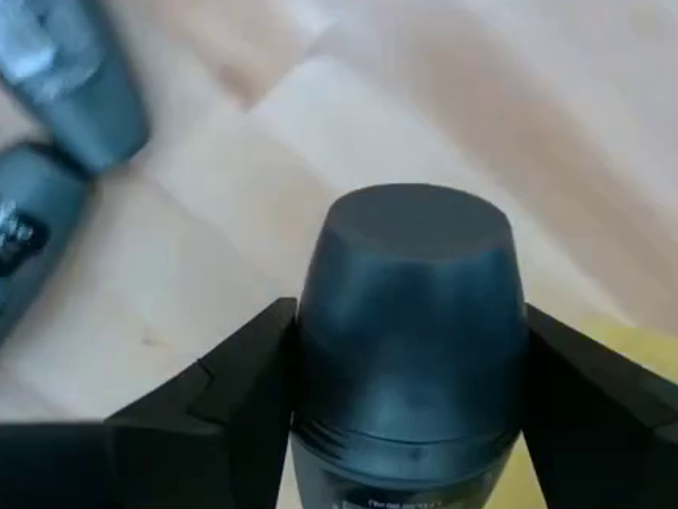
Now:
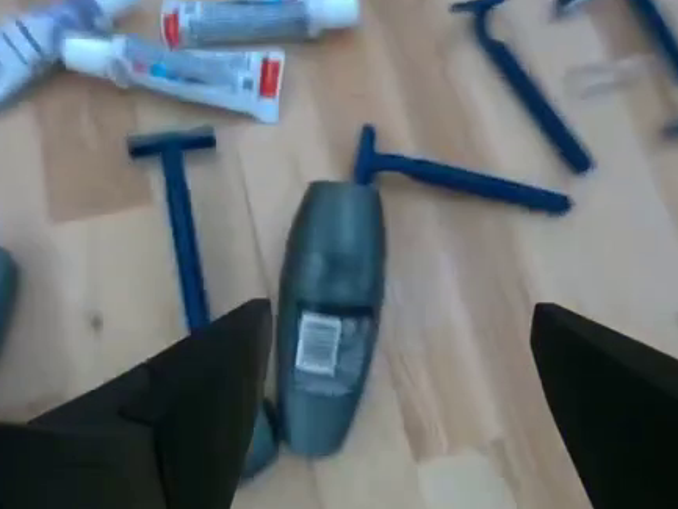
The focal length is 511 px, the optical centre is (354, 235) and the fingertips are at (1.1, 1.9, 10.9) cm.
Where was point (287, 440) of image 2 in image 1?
[81, 169]
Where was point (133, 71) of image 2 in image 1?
out of view
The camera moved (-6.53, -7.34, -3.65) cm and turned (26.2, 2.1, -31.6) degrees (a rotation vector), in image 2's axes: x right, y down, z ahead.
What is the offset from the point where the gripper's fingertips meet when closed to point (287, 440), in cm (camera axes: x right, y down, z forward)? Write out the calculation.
In image 1: (81, 169)
Lens distortion: small
Without the rotation = (81, 169) rotated by (-26.2, -2.1, 31.6) degrees = (75, 254)
Parallax in x = 75 - 287 = -212 px
Pixels from centre = 75 - 354 = -279 px
Depth = (focal length * move right - pixels from centre * move ahead) / parallax = (511 * (-6.53) - (-279) * (-3.65)) / (-212) = (-3336.83 - 1018.35) / (-212) = -4355.18 / (-212) = 20.5 cm
Right of the camera = (x - centre x) * depth / focal length = (287 - 354) * 20.5 / 511 = -2.7 cm
Down from the camera = (y - centre y) * depth / focal length = (440 - 235) * 20.5 / 511 = 8.2 cm
From the fingertips = (right, down, depth) - fingertips = (-2.7, 8.2, 20.5) - (1.1, 1.9, 10.9) = (-3.8, 6.3, 9.6) cm
Between the fingers? no
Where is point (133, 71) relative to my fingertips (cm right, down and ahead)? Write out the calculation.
In image 1: out of view, so can't triangulate
Estimated depth: about 23.8 cm
Right of the camera = (x - centre x) * depth / focal length = (133 - 354) * 23.8 / 511 = -10.3 cm
Down from the camera = (y - centre y) * depth / focal length = (71 - 235) * 23.8 / 511 = -7.6 cm
From the fingertips = (right, down, depth) - fingertips = (-10.3, -7.6, 23.8) - (1.1, 1.9, 10.9) = (-11.4, -9.5, 12.9) cm
Between the fingers? no
